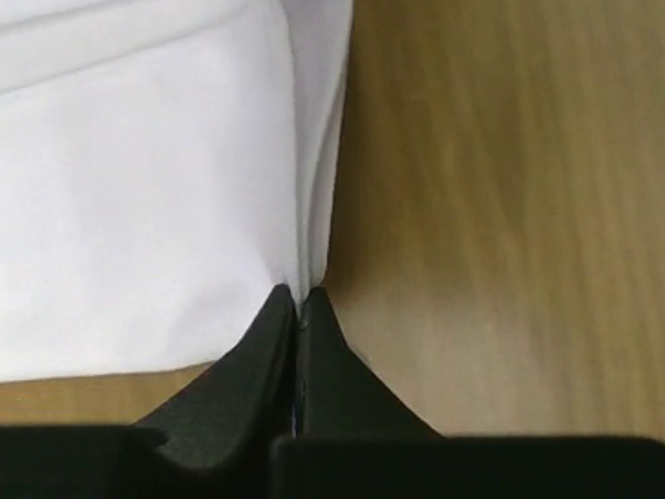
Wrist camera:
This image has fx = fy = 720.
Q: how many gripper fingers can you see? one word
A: Two
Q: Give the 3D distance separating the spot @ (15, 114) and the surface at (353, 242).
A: 13.2 cm
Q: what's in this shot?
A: A black two-finger gripper is at the edge of a folded white cloth lying on a brown wood-grain surface.
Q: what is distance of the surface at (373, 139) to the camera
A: 22.3 cm
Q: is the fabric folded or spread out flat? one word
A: Folded
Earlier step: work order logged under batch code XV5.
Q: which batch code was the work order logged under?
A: Batch code XV5
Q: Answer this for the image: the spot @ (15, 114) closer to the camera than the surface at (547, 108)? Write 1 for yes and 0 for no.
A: 0
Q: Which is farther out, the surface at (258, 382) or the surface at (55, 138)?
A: the surface at (55, 138)
